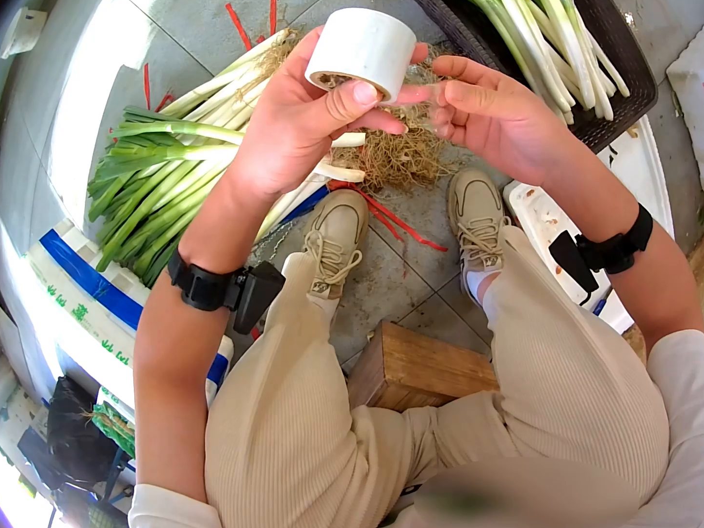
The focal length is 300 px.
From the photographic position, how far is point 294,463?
194 mm

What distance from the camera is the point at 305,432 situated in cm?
23.2

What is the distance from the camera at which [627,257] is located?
183mm

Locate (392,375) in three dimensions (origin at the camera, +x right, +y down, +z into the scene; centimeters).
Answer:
(6.8, 19.6, 49.7)

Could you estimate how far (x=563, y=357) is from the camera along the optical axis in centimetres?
21.3

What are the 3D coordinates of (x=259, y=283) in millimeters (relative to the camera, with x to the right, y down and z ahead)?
(-81, 17, 252)

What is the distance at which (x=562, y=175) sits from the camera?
19.2 centimetres

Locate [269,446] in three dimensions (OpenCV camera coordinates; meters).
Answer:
(-0.070, 0.142, 0.197)

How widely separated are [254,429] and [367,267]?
1.430ft

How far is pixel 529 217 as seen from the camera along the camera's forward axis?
1.657 ft

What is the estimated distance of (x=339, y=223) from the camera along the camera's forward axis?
51.7cm

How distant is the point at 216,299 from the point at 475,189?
44.2 centimetres

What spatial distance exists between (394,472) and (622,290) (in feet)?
1.076

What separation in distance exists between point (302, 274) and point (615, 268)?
346mm

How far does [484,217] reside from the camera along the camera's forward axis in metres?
0.487

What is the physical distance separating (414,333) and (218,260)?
20.69 inches

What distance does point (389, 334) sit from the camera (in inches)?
24.01
